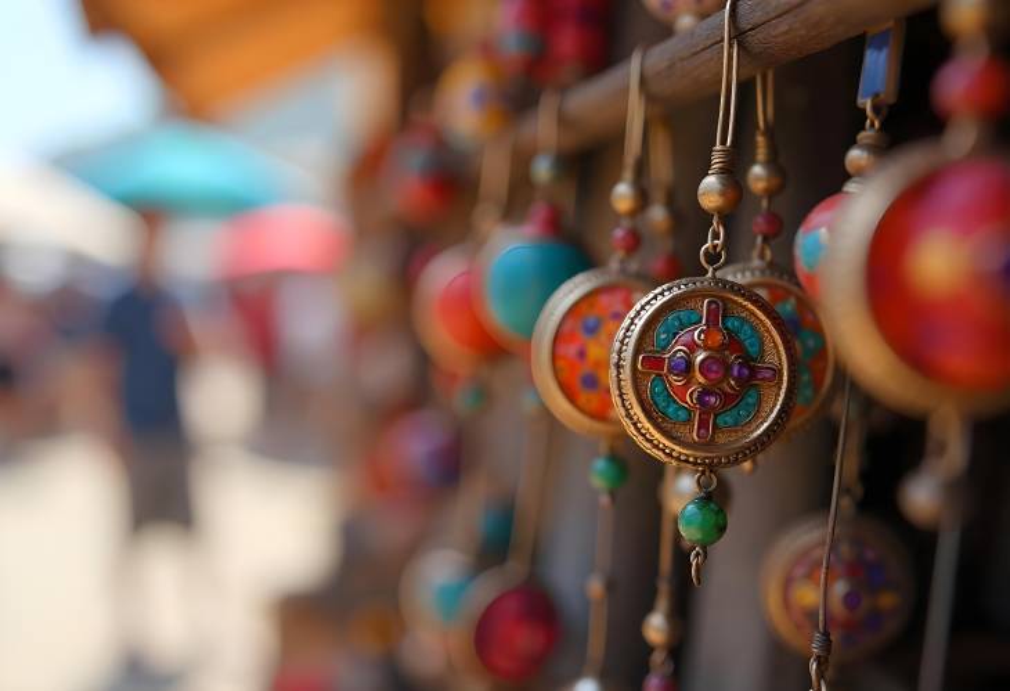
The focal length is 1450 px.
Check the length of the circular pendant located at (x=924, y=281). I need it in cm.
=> Roughly 4.0 cm
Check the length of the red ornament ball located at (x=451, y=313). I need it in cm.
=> Roughly 3.3 cm
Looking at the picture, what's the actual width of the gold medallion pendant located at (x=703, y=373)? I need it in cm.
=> Roughly 3.4 cm
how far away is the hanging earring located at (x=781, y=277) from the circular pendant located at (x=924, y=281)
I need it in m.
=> Roughly 0.059 m
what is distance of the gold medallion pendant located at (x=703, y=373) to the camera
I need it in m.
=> Roughly 0.253 m
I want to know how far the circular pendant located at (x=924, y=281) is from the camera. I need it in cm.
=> Roughly 21.7 cm
